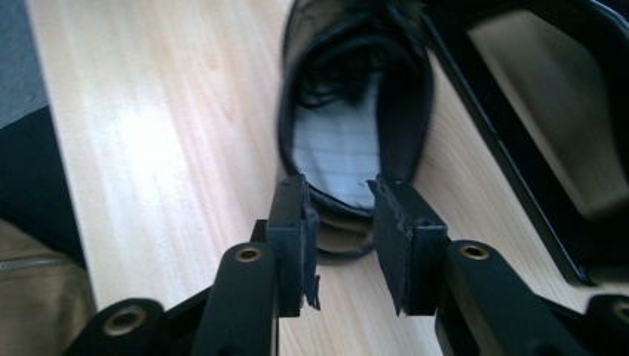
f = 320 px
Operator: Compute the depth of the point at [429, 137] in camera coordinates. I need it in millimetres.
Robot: 259 millimetres, roughly.
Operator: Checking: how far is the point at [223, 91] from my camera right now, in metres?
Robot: Somewhere near 0.259 metres.
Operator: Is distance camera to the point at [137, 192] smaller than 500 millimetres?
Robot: Yep.
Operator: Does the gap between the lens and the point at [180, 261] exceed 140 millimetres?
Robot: Yep.
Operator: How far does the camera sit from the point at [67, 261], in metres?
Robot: The depth is 0.278 metres.
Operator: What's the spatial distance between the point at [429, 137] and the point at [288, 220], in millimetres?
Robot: That's roughly 211 millimetres.
